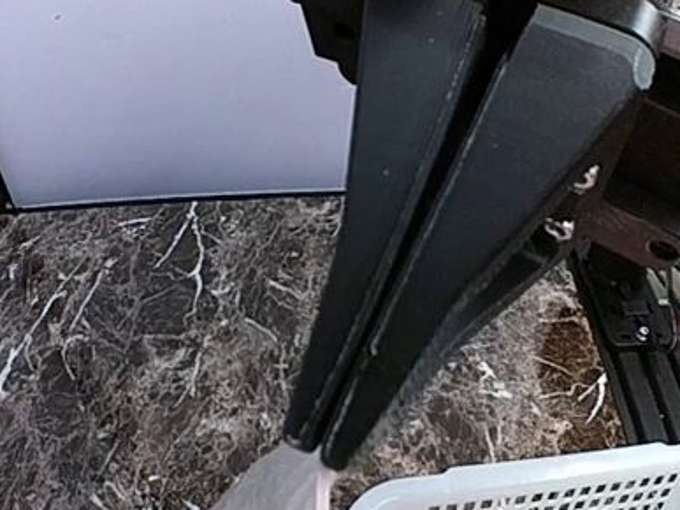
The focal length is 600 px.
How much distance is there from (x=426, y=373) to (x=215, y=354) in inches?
17.66

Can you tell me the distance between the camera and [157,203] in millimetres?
701

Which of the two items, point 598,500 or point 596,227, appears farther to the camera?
point 598,500

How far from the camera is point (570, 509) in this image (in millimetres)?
323

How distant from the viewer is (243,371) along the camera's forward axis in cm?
50.8

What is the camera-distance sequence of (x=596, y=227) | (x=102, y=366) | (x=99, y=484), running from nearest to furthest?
(x=596, y=227) < (x=99, y=484) < (x=102, y=366)

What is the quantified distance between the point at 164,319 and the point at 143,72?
0.303 meters

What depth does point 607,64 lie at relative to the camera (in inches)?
3.10

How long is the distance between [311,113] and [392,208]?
0.637 m

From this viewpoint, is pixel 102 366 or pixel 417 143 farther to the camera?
pixel 102 366

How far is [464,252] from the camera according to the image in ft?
0.277

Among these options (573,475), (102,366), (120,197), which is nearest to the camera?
(573,475)

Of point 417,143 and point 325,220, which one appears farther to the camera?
point 325,220

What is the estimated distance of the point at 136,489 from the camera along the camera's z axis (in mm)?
420

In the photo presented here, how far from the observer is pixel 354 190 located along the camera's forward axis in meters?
0.090

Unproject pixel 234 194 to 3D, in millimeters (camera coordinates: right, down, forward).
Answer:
(-136, -79, 773)

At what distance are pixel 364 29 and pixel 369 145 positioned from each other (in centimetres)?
2.0

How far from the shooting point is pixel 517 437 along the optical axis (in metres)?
0.447

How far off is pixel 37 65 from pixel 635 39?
73.1cm

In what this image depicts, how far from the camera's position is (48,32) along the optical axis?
62.5cm

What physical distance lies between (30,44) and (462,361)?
1.975 feet

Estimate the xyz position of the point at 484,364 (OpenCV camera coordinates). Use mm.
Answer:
(124, 93, 504)

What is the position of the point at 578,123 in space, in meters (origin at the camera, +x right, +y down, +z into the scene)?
(0.034, -0.019, 0.080)
